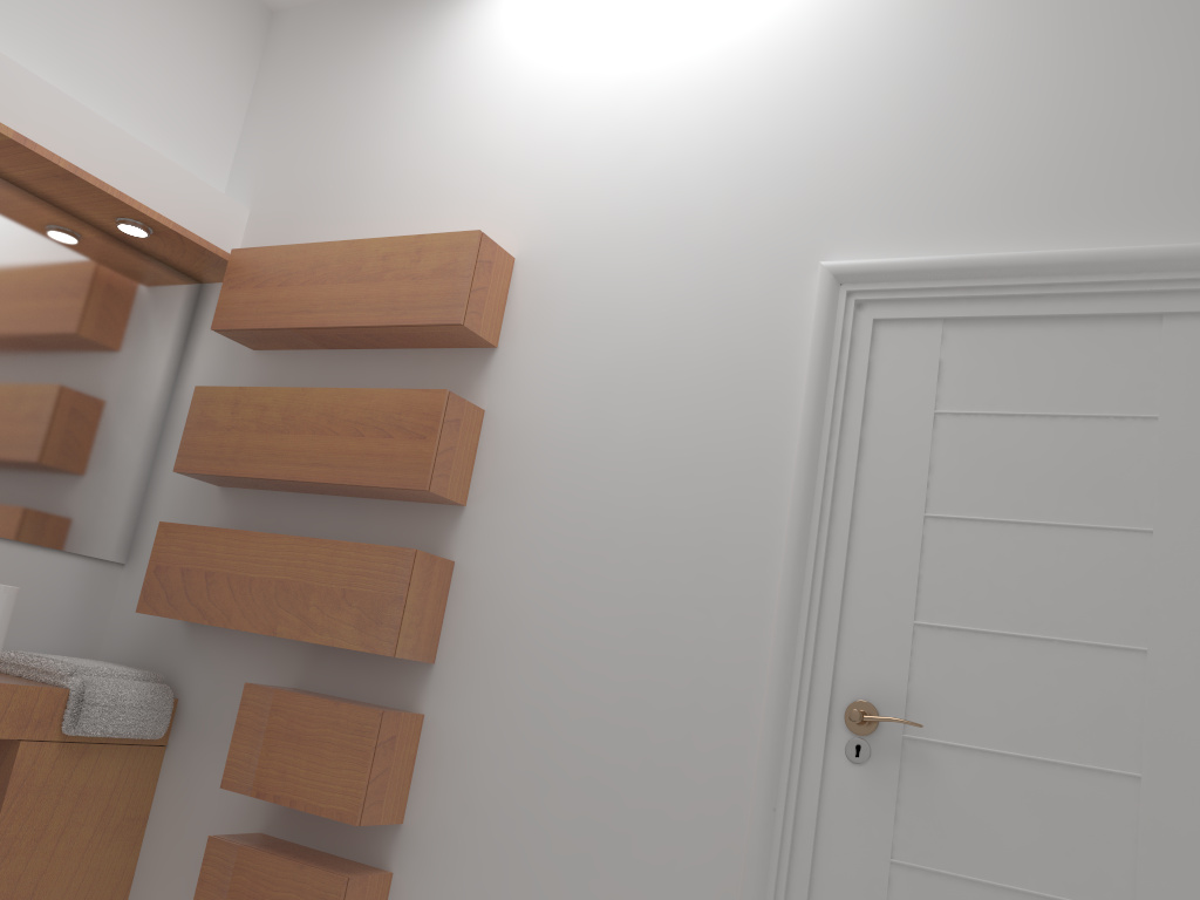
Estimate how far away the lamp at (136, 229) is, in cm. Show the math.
Edge pixels: (115, 223), (152, 233)
Actual span ≈ 10.4 cm
Apparent span = √((152 - 115)² + (233 - 223)²) = 38 px
Focal length ≈ 1040 px
Depth = focal length · actual span / apparent span = 1040 · 10.4 / 38 = 284.6 cm
